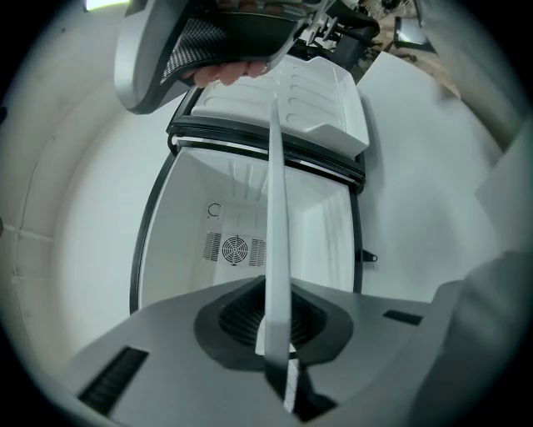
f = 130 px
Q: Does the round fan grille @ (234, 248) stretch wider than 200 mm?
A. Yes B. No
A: B
